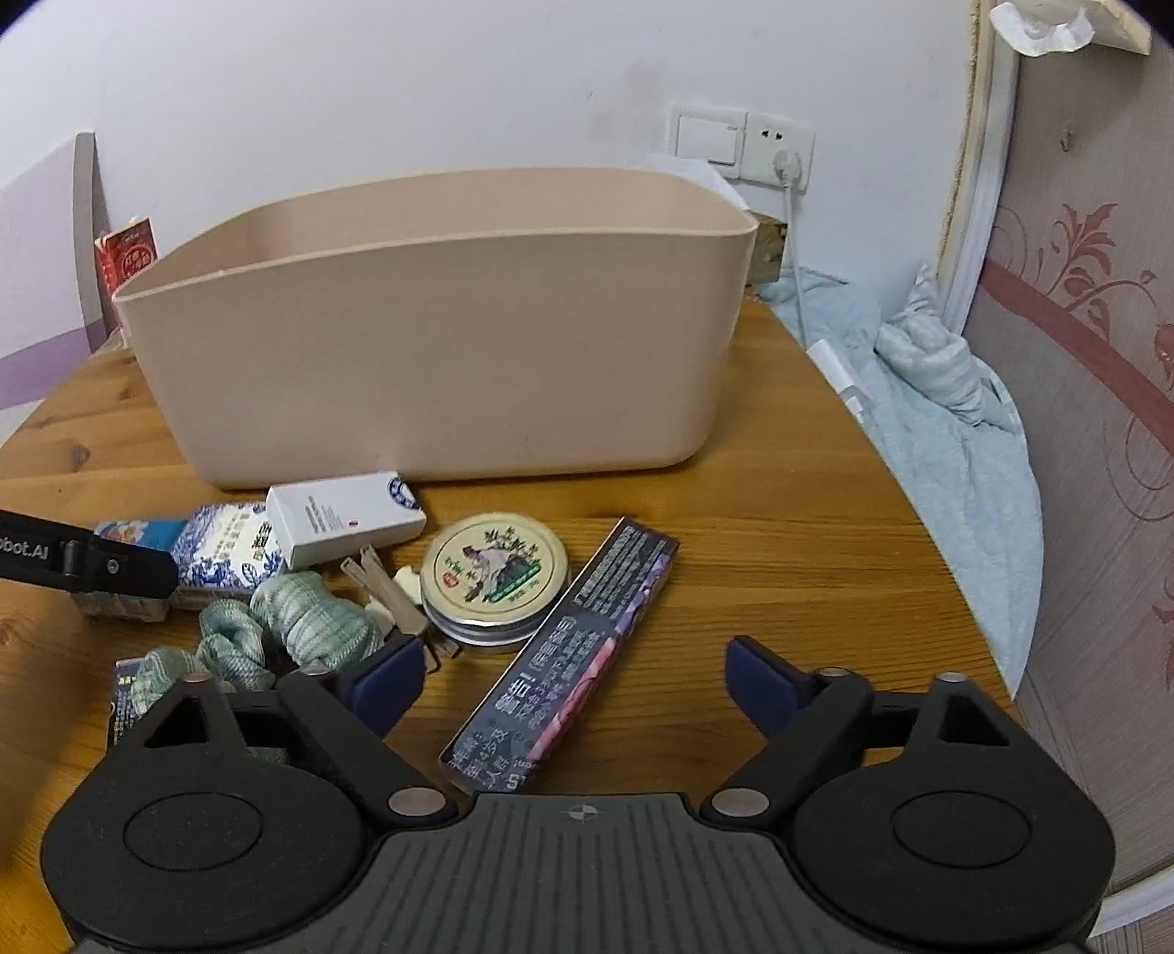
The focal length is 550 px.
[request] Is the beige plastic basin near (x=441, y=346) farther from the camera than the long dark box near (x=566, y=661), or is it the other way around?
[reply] beige plastic basin
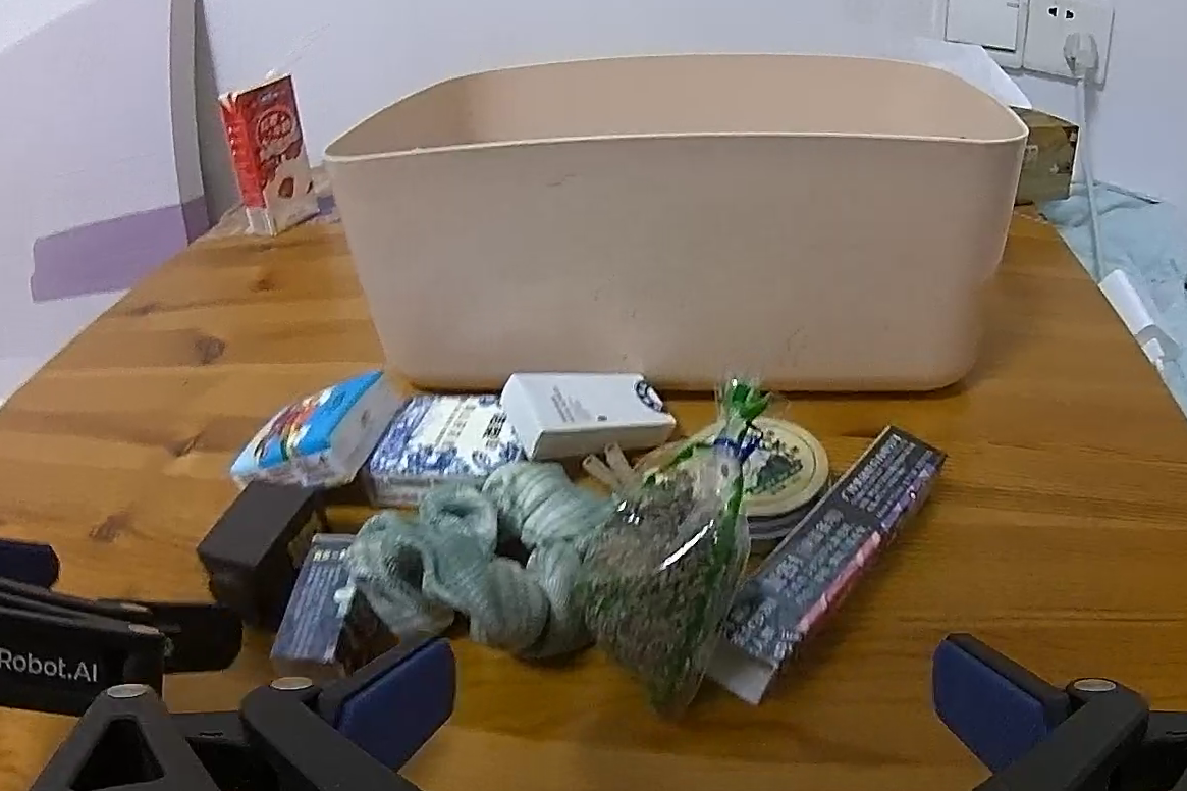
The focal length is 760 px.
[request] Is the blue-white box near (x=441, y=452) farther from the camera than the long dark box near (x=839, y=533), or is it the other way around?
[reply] blue-white box
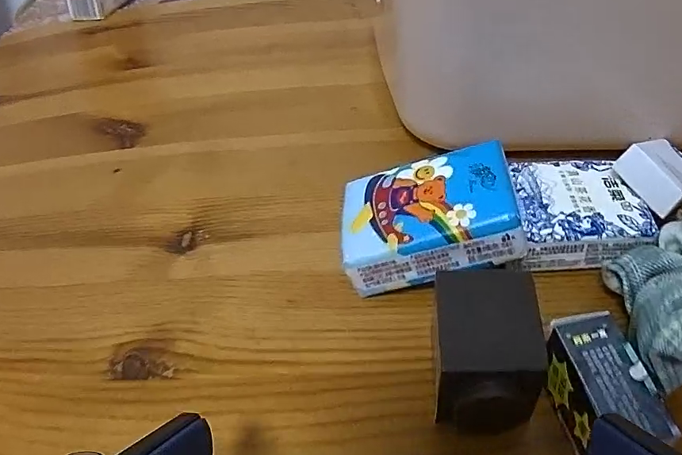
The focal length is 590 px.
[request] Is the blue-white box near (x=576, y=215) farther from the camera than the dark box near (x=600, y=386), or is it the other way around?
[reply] blue-white box
